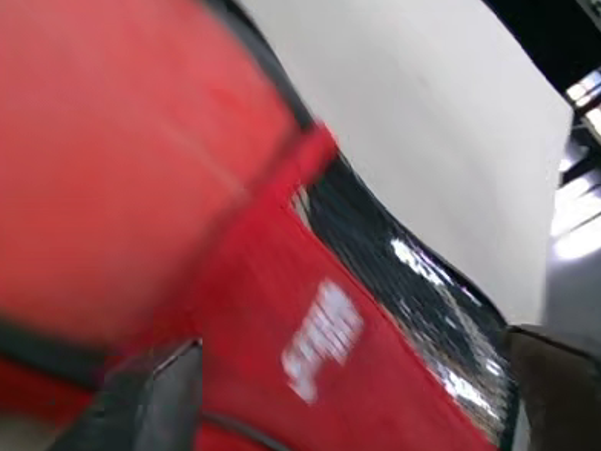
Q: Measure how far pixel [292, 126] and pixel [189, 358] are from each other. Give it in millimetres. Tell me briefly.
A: Around 137 millimeters.
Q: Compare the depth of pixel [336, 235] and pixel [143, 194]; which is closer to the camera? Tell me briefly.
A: Pixel [143, 194] is nearer.
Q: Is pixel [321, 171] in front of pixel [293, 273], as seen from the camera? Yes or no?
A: no
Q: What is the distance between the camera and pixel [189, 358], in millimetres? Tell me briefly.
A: Close to 97 millimeters.
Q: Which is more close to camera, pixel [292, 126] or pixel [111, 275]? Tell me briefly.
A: pixel [111, 275]
